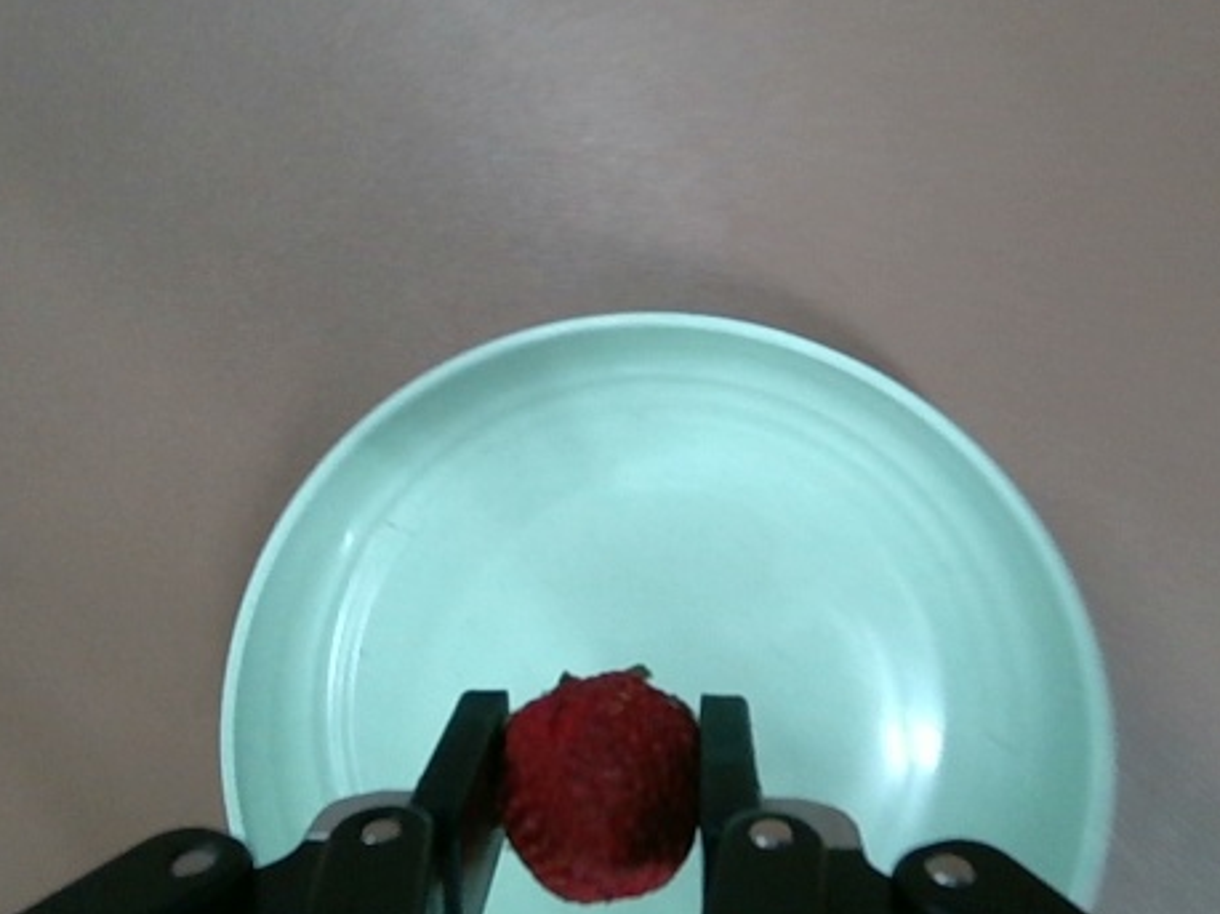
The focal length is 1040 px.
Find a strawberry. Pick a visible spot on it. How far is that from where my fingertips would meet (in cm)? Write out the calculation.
Where the fingertips would meet: pixel (601, 793), depth ~ 16.4 cm
Strawberry: pixel (600, 752), depth ~ 13.9 cm
Forward = object depth - fingertip depth = 13.9 - 16.4 = -2.5 cm
Right of the fingertips ~ 0.1 cm
Down from the fingertips ~ -1.5 cm
Straight-line distance = sqrt(forward**2 + right**2 + down**2) = sqrt((-2.5)**2 + 0.1**2 + (-1.5)**2) = 2.9 cm
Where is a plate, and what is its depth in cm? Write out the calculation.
Location: (707, 499)
Edge pixels: (253, 577), (1089, 620)
Apparent size = sqrt((1089 - 253)**2 + (620 - 577)**2) = 837 px
True size ~ 18.2 cm
Distance = focal length * true size / apparent size = 1040 * 18.2 / 837 = 22.6 cm
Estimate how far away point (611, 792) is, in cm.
13.7
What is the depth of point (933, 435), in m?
0.222
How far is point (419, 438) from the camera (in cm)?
23.5
